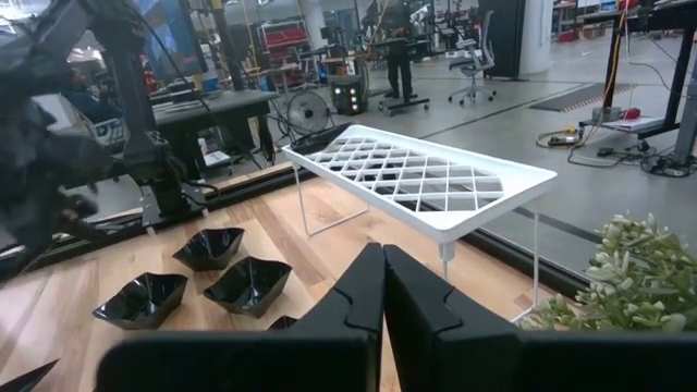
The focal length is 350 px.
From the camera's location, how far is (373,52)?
12.770 feet

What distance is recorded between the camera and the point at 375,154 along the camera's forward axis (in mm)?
448

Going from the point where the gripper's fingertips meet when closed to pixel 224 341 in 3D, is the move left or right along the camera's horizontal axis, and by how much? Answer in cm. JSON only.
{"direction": "left", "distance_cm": 2.3}

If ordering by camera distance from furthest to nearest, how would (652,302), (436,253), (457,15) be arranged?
(457,15) → (436,253) → (652,302)

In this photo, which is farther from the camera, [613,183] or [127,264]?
[613,183]

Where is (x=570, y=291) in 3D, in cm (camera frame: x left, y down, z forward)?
(-24.0, 10.3, 38.0)

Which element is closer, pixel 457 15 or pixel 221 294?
pixel 221 294

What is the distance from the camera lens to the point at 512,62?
4256mm

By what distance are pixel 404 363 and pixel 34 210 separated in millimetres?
479

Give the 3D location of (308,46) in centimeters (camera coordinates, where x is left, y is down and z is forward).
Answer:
(42.3, -157.7, 369.4)

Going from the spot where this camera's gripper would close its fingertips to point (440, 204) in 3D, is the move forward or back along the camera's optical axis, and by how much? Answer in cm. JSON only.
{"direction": "forward", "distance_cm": 20.3}

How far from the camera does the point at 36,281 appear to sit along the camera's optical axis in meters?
0.56

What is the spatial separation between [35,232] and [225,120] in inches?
35.58

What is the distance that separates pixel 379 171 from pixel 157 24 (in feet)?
3.58

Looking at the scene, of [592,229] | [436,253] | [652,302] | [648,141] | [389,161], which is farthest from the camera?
[648,141]

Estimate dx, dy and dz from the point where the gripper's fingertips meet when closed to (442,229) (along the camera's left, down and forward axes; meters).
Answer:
(-0.059, 0.006, 0.154)

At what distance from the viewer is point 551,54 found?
182.63 inches

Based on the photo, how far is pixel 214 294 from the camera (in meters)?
0.45

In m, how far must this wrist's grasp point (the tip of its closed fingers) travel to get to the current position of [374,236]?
0.46

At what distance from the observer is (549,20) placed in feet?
13.54

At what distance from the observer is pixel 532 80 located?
4375 mm

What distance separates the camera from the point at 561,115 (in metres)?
3.24

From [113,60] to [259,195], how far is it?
357mm

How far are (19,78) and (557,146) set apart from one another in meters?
2.97

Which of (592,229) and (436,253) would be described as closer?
(436,253)

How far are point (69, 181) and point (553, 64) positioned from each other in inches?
215.24

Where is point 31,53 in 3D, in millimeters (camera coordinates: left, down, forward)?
(388, -174, 428)
